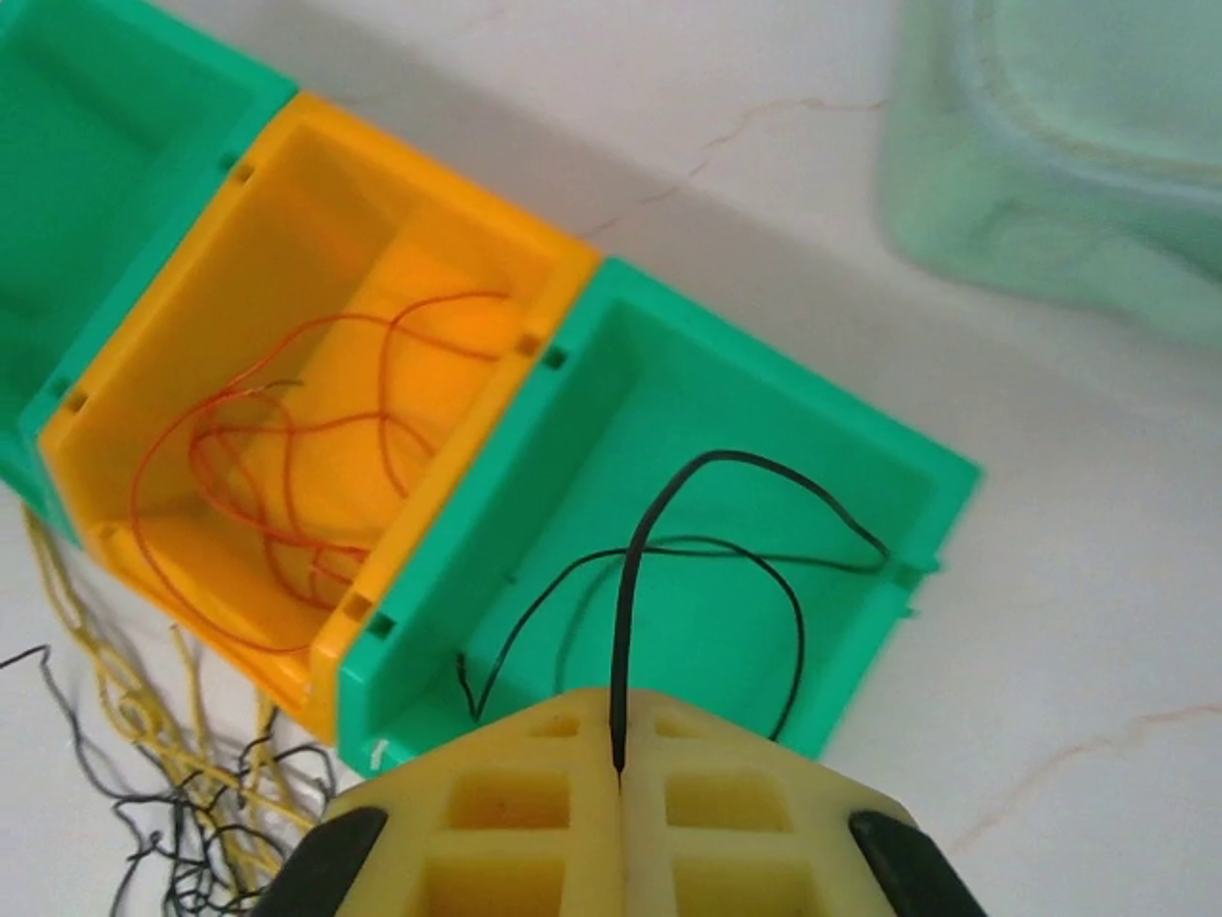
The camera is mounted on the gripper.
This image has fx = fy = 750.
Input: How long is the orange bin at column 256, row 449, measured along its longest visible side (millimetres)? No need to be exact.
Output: About 177 mm.
